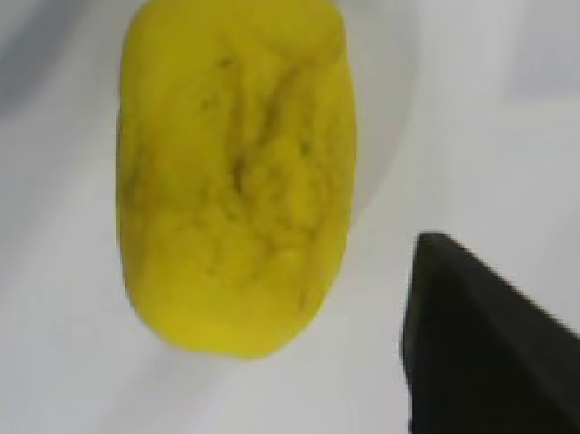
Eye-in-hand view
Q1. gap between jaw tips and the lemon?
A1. It's 2.6 centimeters.

